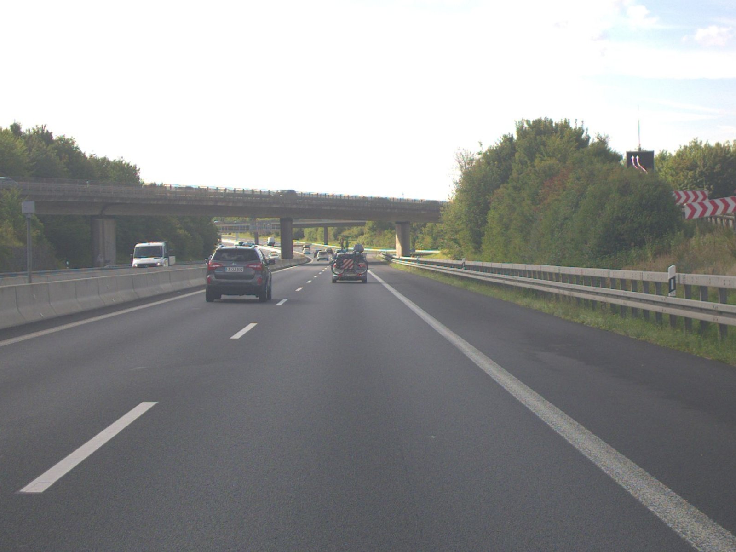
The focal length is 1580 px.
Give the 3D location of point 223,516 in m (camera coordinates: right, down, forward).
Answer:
(-0.83, 1.37, 9.06)

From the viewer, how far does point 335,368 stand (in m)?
20.3

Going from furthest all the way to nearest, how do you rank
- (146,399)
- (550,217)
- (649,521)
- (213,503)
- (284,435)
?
(550,217) > (146,399) > (284,435) > (213,503) > (649,521)

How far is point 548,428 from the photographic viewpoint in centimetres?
1380

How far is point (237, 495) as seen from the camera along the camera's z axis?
9863 mm

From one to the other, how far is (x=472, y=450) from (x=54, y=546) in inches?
171

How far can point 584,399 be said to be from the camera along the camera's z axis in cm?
1662

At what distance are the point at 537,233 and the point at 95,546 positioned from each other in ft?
237

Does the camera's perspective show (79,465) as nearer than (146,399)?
Yes

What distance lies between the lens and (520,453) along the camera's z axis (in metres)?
12.1

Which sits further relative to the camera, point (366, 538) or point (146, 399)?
point (146, 399)

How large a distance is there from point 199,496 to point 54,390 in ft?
25.1

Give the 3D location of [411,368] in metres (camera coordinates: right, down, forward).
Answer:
(0.56, 1.18, 20.20)

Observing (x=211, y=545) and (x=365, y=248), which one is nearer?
(x=211, y=545)

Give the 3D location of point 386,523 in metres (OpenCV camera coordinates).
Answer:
(0.10, 1.40, 8.97)

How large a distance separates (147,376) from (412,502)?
9.79 metres

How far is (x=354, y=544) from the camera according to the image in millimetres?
8384

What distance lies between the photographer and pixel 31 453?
1185cm

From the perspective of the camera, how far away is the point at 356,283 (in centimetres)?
7850

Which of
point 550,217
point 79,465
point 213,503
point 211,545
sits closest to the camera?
point 211,545

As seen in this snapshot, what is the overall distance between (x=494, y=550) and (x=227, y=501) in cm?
210

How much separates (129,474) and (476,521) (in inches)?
113

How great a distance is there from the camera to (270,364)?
21.1 metres
